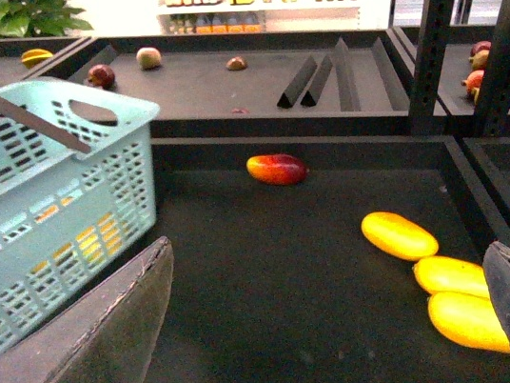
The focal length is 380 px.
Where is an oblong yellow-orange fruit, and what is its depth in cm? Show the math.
Pixel: (397, 235)
Edges: (363, 219), (432, 254)
Span in the image = sqrt((432 - 363)^2 + (254 - 219)^2) = 77 px
True span ≈ 12.3 cm
Depth = focal length * true span / span in the image = 380 * 12.3 / 77 = 60.7 cm
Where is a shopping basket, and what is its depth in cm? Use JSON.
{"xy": [71, 207], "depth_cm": 45.7}
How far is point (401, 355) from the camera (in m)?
0.487
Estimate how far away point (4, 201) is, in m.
0.379
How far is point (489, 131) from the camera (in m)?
0.809
